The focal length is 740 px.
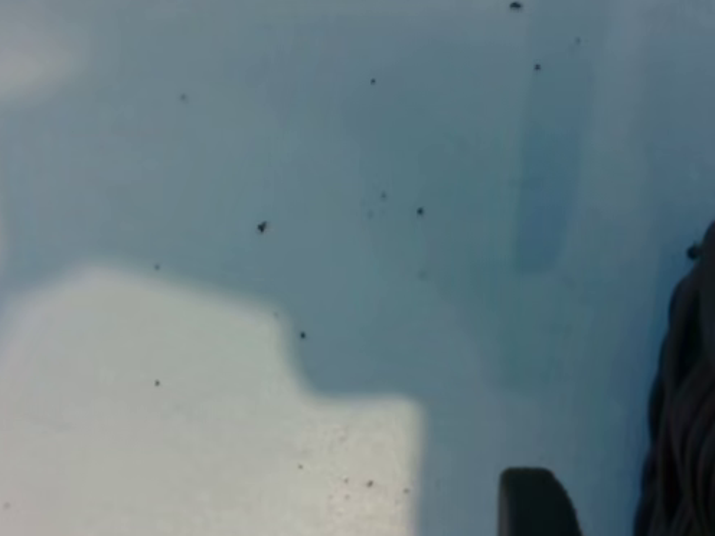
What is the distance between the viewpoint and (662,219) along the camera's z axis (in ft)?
0.46

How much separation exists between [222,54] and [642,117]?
0.248 ft

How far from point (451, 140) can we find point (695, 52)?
0.04 metres

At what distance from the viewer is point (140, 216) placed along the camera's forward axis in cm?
13.9

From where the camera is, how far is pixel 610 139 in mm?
136

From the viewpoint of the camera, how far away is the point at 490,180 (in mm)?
137

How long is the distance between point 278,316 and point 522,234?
4.9cm

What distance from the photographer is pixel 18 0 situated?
0.13 m

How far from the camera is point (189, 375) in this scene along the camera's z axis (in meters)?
0.15

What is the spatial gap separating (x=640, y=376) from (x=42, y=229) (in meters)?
0.12

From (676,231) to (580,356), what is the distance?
0.03 metres

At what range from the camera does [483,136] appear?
0.14 metres

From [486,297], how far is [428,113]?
0.120ft

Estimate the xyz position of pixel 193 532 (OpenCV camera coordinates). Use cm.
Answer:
(-3.4, 5.4, 15.3)

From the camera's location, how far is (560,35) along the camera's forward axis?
0.430 ft

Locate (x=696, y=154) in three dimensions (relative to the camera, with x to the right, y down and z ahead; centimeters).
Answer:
(6.2, -2.1, 13.7)

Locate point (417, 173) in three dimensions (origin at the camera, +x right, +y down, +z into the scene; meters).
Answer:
(0.011, -0.017, 0.137)

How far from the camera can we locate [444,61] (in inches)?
5.17
